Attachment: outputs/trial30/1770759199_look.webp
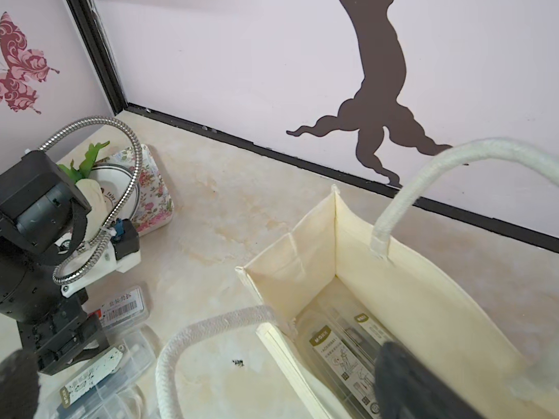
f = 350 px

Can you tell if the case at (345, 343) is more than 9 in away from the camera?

Yep

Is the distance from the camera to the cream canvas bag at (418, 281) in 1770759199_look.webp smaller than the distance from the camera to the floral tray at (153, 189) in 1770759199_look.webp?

Yep

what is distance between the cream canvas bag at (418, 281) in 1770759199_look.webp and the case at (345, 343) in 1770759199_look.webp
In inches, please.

Approx. 4.1 in

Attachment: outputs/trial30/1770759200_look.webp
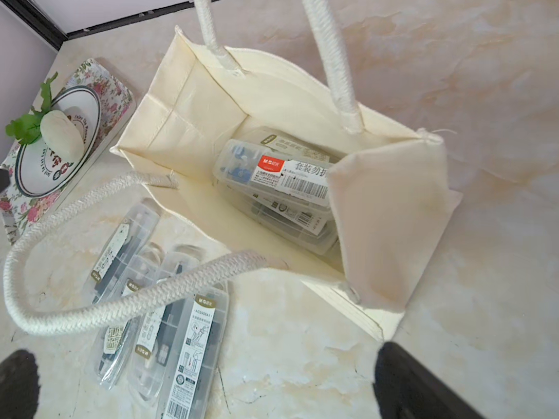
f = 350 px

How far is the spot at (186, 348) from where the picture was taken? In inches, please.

Approx. 12.9 in

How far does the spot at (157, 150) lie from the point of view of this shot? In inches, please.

Approx. 11.6 in

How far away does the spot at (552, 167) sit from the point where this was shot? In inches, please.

Approx. 12.0 in

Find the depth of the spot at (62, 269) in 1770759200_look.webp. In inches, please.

Approx. 17.3 in

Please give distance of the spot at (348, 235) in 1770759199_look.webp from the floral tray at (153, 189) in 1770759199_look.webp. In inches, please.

Approx. 13.8 in

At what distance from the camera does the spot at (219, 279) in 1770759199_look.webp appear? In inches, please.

Approx. 18.0 in

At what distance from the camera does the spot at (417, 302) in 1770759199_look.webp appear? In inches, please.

Approx. 12.9 in

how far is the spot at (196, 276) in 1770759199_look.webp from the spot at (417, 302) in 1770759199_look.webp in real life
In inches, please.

Approx. 10.3 in

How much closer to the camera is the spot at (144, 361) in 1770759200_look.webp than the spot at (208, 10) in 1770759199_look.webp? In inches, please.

7.3 in

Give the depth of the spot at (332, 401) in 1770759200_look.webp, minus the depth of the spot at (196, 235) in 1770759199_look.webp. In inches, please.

-8.1 in

